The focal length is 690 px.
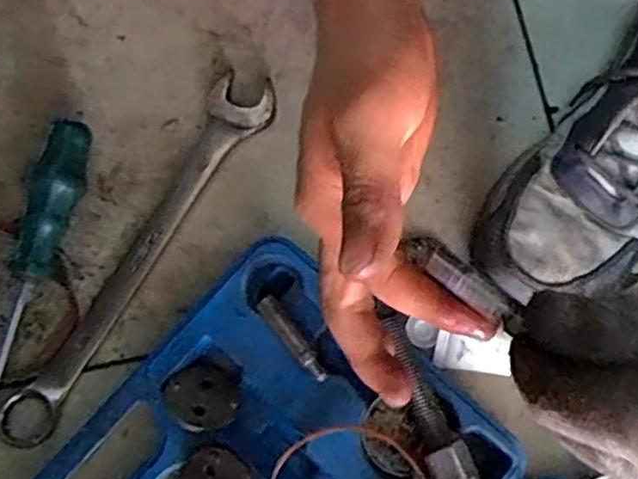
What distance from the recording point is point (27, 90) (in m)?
0.456

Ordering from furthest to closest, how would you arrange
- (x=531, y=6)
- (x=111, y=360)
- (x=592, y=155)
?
(x=531, y=6) → (x=111, y=360) → (x=592, y=155)

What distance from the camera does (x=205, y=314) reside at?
0.392 meters

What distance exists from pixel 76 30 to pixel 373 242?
0.330 m

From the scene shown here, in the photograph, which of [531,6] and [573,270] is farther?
[531,6]

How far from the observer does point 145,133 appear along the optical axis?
448 millimetres

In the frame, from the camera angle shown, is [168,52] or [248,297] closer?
[248,297]

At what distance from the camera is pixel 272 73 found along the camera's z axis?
45.2 cm

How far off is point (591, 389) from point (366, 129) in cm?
11.1

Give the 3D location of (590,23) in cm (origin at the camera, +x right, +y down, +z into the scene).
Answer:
(17.8, -14.2, 44.9)

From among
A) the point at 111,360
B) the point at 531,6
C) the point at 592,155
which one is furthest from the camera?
the point at 531,6

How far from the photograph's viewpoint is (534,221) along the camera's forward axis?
372mm

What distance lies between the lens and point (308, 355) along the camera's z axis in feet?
1.224

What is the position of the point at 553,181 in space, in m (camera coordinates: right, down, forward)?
(0.127, -0.031, 0.371)

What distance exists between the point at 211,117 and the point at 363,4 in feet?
0.671

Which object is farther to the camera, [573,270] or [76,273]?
[76,273]

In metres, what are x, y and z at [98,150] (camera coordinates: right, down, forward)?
(-0.138, -0.056, 0.443)

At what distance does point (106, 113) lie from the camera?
453mm

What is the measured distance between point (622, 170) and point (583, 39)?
0.415 feet

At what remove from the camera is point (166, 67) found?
1.507ft

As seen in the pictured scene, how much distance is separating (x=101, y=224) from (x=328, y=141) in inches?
9.04

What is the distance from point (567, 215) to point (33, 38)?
0.353 metres

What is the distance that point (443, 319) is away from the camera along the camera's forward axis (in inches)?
10.06
